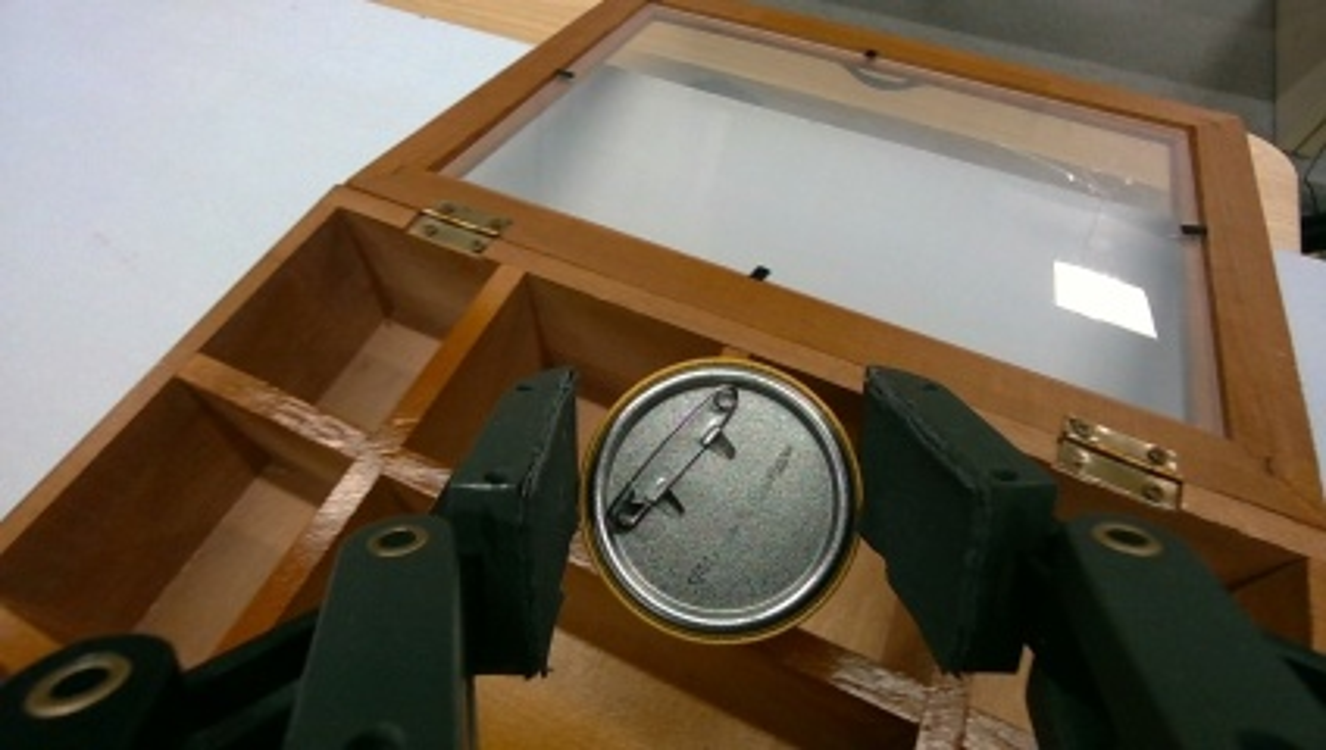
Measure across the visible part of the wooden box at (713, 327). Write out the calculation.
True size: about 29.0 cm
Edges: (186, 338), (1280, 317)
Apparent size = sqrt((1280 - 186)^2 + (338 - 317)^2) = 1094 px
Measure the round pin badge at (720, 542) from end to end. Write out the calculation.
True size: about 3.6 cm
Edges: (720, 360), (720, 642)
Apparent size = 642 - 360 = 282 px
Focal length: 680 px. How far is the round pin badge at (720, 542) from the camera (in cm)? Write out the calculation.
Distance = focal length * true size / apparent size = 680 * 3.6 / 282 = 8.7 cm
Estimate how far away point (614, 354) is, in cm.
19.3
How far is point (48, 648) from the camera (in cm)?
11.9
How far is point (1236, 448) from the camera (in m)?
0.153
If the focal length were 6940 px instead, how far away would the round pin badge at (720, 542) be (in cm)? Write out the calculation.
Distance = focal length * true size / apparent size = 6940 * 3.6 / 282 = 88.6 cm
